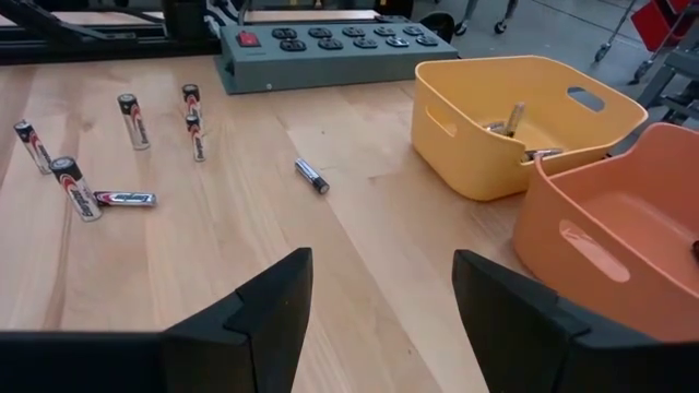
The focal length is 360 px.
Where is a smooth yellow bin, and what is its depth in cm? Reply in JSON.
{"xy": [470, 91], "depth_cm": 39.2}
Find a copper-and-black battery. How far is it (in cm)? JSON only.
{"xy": [127, 99], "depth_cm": 28.8}
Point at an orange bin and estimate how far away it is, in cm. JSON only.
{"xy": [631, 287], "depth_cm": 19.2}
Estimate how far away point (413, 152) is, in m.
0.370
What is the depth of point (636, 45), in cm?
346.0
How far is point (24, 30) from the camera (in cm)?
41.2
